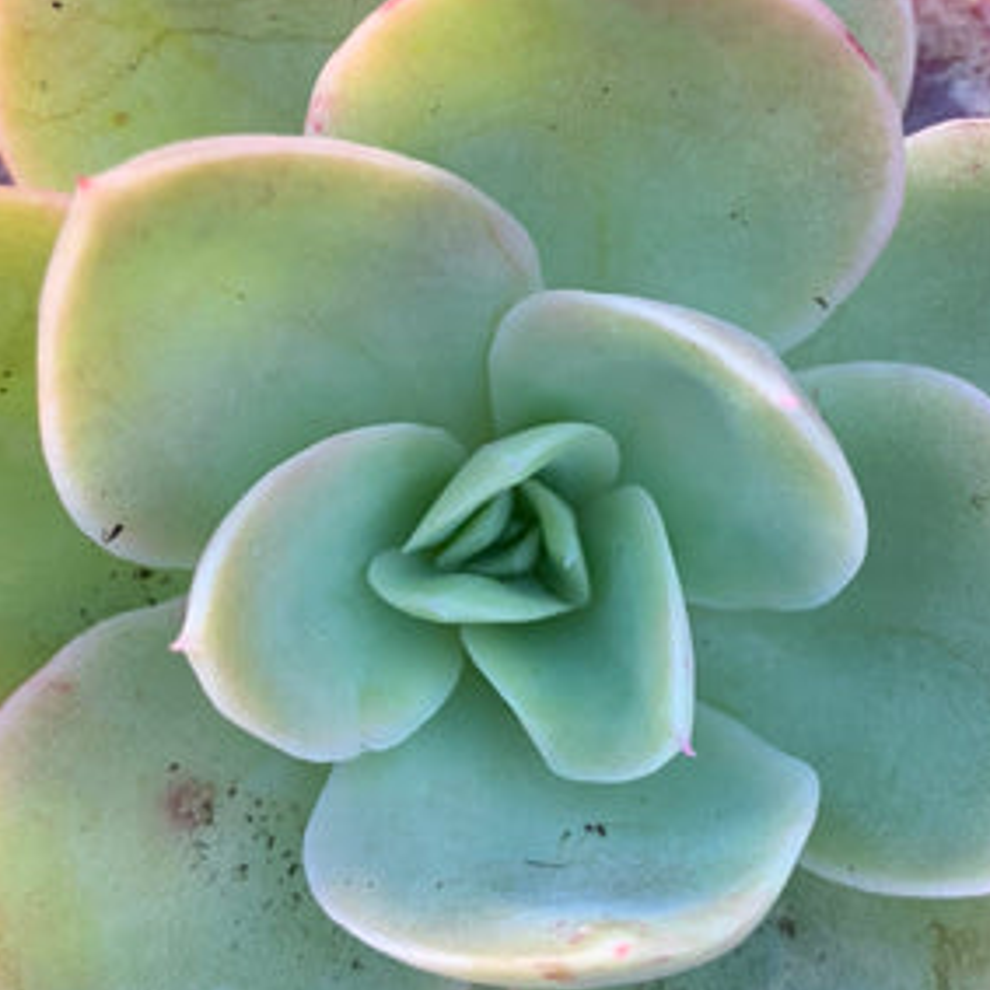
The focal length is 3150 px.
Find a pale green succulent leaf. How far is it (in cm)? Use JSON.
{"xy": [638, 110], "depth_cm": 20.7}
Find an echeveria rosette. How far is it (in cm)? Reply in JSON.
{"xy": [495, 522], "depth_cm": 21.8}
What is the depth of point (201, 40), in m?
0.212
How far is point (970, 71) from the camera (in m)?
0.235
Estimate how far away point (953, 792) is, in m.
0.210
